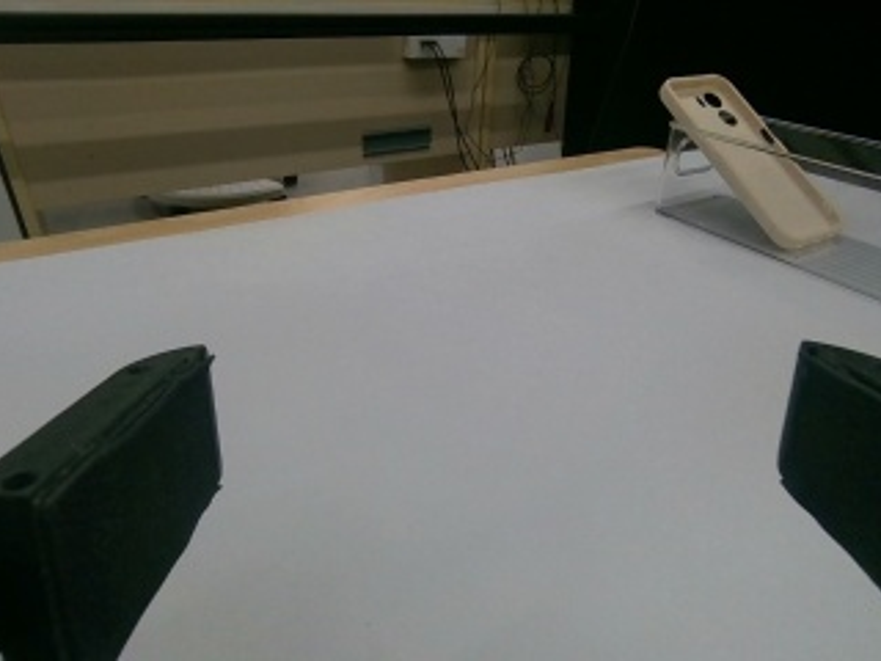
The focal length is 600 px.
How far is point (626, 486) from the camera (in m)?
0.230
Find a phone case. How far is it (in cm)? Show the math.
Location: (788, 207)
Endpoints: (683, 78), (818, 241)
Size in the image = sqrt((818 - 683)^2 + (241 - 78)^2) = 212 px
Real size ≈ 17.2 cm
Distance from the camera = focal length * real size / size in the image = 600 * 17.2 / 212 = 48.7 cm
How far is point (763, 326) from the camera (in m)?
0.342
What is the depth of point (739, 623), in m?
0.181
